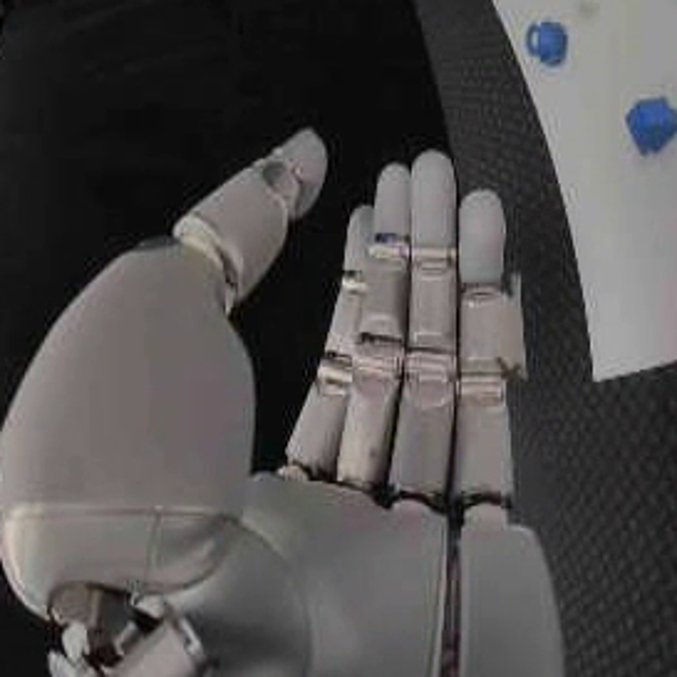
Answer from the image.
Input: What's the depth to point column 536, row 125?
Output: 8.0 inches.
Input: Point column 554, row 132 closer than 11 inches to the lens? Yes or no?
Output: Yes.
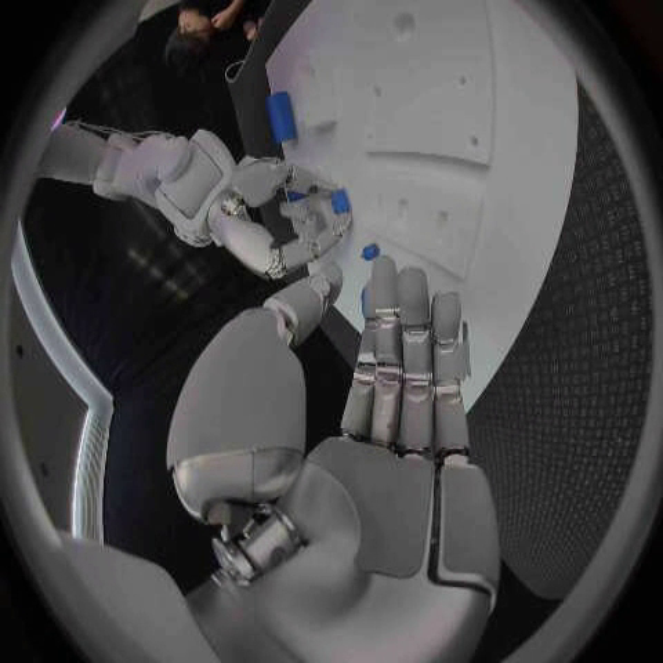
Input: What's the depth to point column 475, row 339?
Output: 5.1 inches.
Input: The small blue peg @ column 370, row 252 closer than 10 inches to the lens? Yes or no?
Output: Yes.
